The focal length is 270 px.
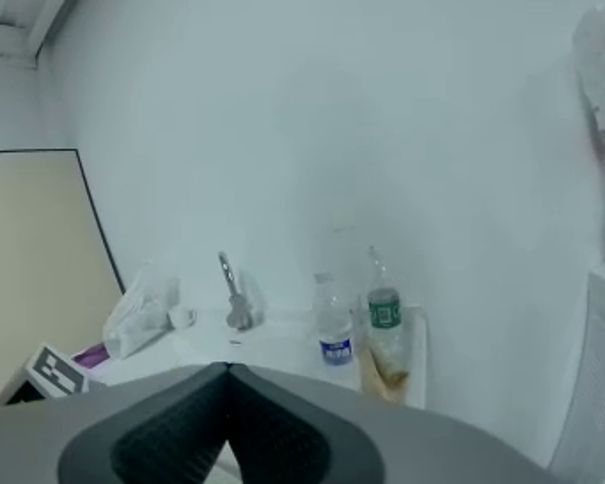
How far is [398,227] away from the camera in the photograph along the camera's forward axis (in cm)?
64.2

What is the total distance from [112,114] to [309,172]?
996 mm

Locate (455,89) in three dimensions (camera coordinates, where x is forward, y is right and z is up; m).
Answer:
(0.527, 0.348, 0.324)

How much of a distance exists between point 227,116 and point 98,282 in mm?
1046

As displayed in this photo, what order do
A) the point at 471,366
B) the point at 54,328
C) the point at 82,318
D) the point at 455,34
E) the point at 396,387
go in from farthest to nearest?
the point at 82,318 > the point at 54,328 > the point at 471,366 > the point at 455,34 > the point at 396,387

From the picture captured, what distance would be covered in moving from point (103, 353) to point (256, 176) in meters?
0.790

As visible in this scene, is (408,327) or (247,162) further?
(247,162)

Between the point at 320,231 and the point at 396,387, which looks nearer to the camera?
the point at 396,387

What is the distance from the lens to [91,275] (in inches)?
41.40

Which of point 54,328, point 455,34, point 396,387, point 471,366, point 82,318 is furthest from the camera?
point 82,318

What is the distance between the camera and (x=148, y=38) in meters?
0.793

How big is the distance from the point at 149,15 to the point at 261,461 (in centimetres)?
134.9

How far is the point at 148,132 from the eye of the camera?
0.884 meters

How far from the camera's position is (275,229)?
766 millimetres

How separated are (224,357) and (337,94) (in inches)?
30.81

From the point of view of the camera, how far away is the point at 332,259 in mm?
719

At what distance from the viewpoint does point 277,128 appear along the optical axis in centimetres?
69.9

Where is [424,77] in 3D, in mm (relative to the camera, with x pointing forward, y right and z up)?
(543, 289, 361)

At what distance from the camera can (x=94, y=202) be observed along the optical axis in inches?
44.59

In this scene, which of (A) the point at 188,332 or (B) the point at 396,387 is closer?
(B) the point at 396,387

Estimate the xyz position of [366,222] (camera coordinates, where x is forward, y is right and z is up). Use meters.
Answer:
(0.668, 0.158, 0.047)

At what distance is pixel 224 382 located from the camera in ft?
0.306

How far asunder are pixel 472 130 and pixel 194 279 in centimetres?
95.1
